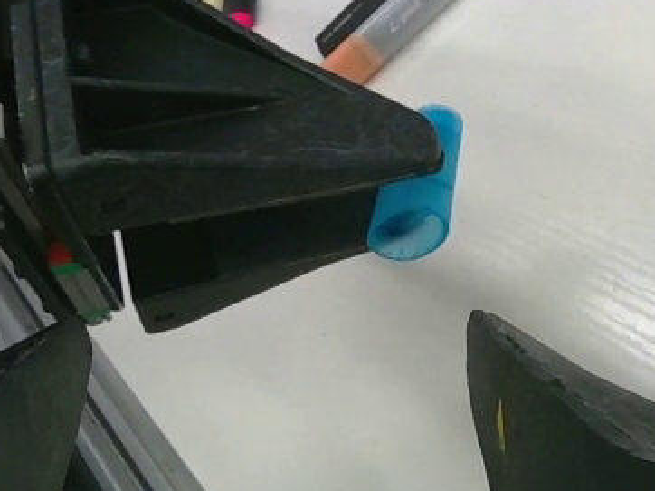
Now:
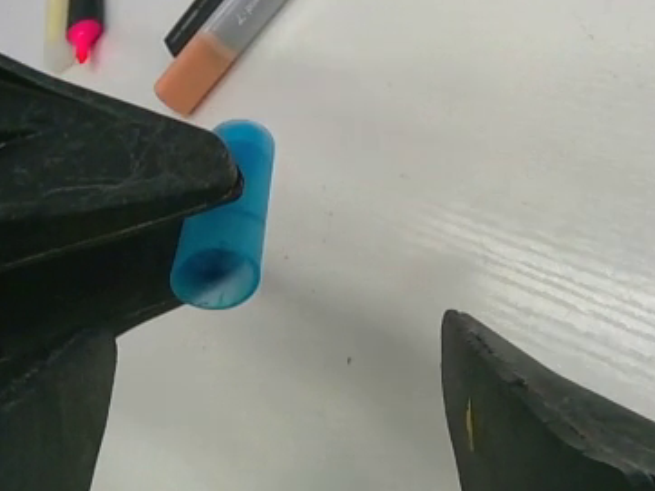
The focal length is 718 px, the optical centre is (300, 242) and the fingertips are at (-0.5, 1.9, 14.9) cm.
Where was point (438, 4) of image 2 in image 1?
[594, 32]
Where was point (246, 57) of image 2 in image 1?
[394, 63]
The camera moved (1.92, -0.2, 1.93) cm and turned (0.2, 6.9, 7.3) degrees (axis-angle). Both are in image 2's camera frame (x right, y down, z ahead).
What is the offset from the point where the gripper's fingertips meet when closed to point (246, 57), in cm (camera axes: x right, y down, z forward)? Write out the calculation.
Match in image 1: (394, 63)
Lens distortion: small
Corrected for the turn = (394, 63) rotated by (-0.2, -6.9, -7.3) degrees = (284, 62)
Parallax in x = 284 − 246 = 38 px
Pixels from centre = 284 − 300 = -16 px
Depth = (focal length × move right − pixels from centre × move ahead) / parallax = (718 × 1.92 − (-16) × 1.93) / 38 = (1378.56 − (-30.88)) / 38 = 1409.44 / 38 = 37.1 cm
Right of the camera = (x − centre x) × depth / focal length = (246 − 300) × 37.1 / 718 = -2.8 cm
Down from the camera = (y − centre y) × depth / focal length = (57 − 242) × 37.1 / 718 = -9.6 cm
Offset = (right, down, depth) − fingertips = (-2.8, -9.6, 37.1) − (-0.5, 1.9, 14.9) = (-2.3, -11.5, 22.2) cm
Between the fingers? no
